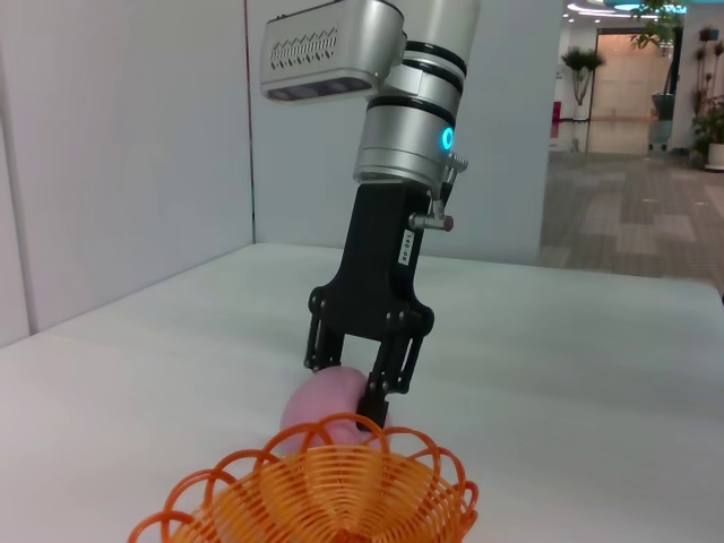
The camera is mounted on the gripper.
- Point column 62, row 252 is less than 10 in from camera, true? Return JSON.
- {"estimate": false}
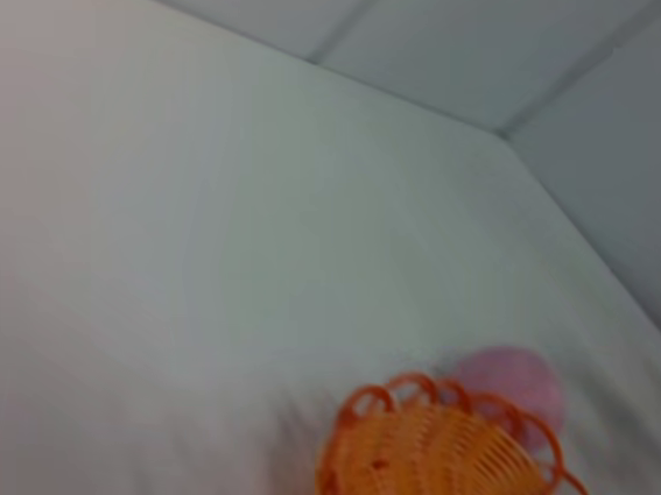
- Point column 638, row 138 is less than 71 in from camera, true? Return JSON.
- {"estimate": true}
